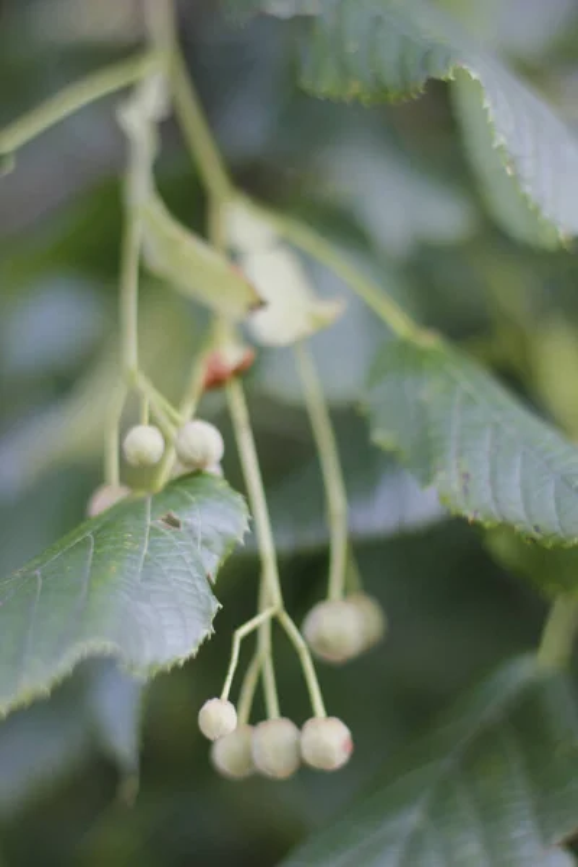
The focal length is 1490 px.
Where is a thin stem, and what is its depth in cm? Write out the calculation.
Location: (327, 467)
Edges: (304, 343), (341, 594)
Size in pixels = √((341 − 304)² + (594 − 343)²) = 254 px
Physical size ≈ 4.0 cm
Depth = focal length × physical size / size in pixels = 1490 × 4.0 / 254 = 23.5 cm
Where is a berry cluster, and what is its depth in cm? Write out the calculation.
Location: (272, 743)
Edges: (203, 733), (351, 750)
Size in pixels = √((351 − 203)² + (750 − 733)²) = 149 px
Physical size ≈ 2.0 cm
Depth = focal length × physical size / size in pixels = 1490 × 2.0 / 149 = 20.0 cm
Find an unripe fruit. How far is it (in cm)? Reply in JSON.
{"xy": [276, 747], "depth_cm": 19.6}
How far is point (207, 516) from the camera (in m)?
0.196
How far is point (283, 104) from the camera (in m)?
0.335
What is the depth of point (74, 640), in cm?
17.7
